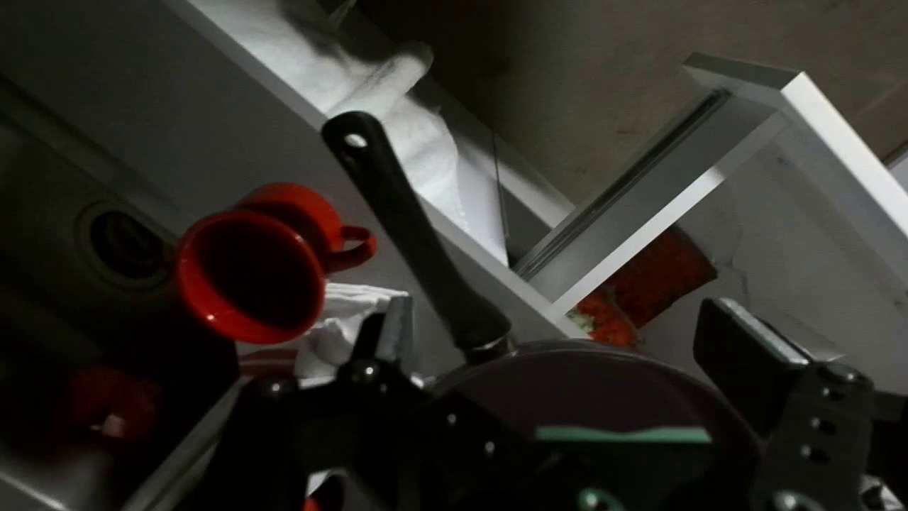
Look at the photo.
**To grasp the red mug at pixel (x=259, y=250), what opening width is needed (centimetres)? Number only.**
10.9

